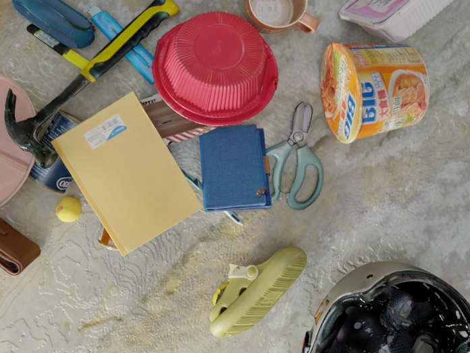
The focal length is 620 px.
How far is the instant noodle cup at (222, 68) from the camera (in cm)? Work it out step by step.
Edge pixels: (152, 70), (278, 71)
Real size parallel to the image plane ≈ 18.6 cm
Apparent size = √((278 - 152)² + (71 - 70)²) = 126 px
Distance = focal length × real size / apparent size = 620 × 18.6 / 126 = 91.5 cm
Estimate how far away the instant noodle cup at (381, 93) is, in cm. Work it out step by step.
Edge pixels: (320, 93), (429, 93)
Real size parallel to the image plane ≈ 16.1 cm
Apparent size = 429 - 320 = 109 px
Distance = focal length × real size / apparent size = 620 × 16.1 / 109 = 91.6 cm
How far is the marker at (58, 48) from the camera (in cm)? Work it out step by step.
Edge pixels: (28, 25), (85, 66)
Real size parallel to the image plane ≈ 11.2 cm
Apparent size = √((85 - 28)² + (66 - 25)²) = 70 px
Distance = focal length × real size / apparent size = 620 × 11.2 / 70 = 99.2 cm
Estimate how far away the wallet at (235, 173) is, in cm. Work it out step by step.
Edge pixels: (235, 125), (235, 210)
Real size parallel to the image plane ≈ 13.0 cm
Apparent size = 210 - 125 = 85 px
Distance = focal length × real size / apparent size = 620 × 13.0 / 85 = 94.8 cm
